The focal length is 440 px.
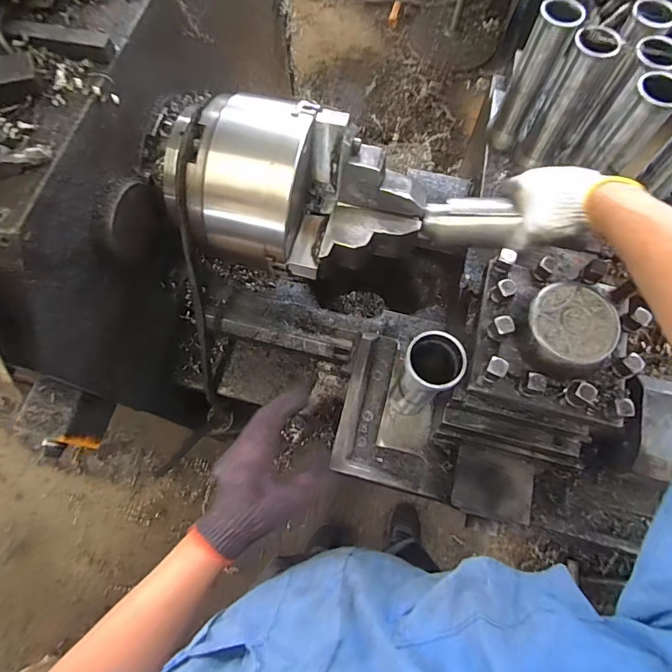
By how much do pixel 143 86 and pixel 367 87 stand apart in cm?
167.3

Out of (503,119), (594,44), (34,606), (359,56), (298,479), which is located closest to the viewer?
(298,479)

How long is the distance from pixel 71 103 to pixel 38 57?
0.172 ft

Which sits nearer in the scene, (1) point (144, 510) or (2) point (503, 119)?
(2) point (503, 119)

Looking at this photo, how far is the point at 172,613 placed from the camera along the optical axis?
0.394 meters

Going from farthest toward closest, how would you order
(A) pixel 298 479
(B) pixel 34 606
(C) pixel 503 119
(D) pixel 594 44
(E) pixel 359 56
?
(E) pixel 359 56 → (B) pixel 34 606 → (C) pixel 503 119 → (D) pixel 594 44 → (A) pixel 298 479

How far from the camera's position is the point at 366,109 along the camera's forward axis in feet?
6.116

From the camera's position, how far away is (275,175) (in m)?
0.472

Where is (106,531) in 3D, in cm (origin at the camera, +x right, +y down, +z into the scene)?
(-69.4, 59.1, 133.5)

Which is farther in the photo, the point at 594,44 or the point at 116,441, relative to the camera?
the point at 116,441

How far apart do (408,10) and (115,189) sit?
2097 millimetres

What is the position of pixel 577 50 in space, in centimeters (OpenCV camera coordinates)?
(27.9, -33.0, 51.0)

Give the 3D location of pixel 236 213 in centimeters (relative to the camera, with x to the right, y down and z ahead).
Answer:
(-11.1, -13.7, 49.3)

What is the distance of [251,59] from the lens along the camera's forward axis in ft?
2.381

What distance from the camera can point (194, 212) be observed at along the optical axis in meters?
0.500

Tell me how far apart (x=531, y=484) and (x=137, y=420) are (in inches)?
49.27

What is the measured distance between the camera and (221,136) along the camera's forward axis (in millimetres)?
472

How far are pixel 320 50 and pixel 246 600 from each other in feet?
7.214

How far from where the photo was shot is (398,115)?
5.982 feet

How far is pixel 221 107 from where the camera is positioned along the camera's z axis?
0.491 metres

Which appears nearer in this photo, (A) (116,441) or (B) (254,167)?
(B) (254,167)

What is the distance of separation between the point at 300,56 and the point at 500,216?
1834mm

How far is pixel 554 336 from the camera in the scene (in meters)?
0.409
